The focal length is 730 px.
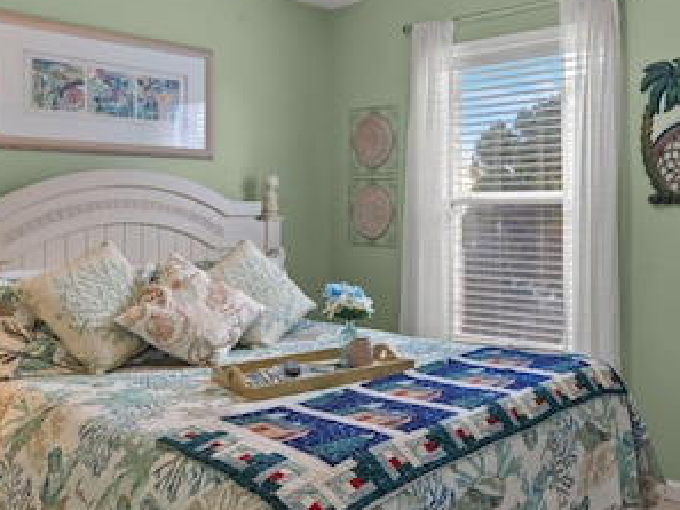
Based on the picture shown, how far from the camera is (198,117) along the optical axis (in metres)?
3.92

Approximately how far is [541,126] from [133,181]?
76.4 inches

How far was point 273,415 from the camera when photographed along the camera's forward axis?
6.98 ft

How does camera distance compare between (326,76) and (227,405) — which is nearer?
(227,405)

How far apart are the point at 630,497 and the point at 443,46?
238 centimetres

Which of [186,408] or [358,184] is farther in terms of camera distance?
[358,184]

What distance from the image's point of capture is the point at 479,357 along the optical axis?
272 cm

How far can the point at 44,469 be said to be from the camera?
2.26 m

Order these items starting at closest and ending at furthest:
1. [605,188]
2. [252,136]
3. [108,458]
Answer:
1. [108,458]
2. [605,188]
3. [252,136]

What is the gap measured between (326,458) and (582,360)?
1257mm

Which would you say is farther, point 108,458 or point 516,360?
point 516,360

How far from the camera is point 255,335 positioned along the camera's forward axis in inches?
125

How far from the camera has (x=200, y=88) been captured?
3914mm

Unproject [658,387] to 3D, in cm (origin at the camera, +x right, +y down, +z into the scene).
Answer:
(140, 59, 304)

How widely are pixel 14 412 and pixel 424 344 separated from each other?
1.41 meters

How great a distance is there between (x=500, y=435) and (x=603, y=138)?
5.38 feet

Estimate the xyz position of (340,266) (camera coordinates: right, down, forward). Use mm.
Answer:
(22, 65, 4473)

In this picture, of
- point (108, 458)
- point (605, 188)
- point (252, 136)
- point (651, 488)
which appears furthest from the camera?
point (252, 136)

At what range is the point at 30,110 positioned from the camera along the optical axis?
3.41m

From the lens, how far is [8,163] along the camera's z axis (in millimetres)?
3392

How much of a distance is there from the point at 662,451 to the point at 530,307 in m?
0.91

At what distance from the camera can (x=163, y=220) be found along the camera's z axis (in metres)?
3.70

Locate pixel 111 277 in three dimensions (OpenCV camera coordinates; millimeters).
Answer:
(-846, 81, 3029)
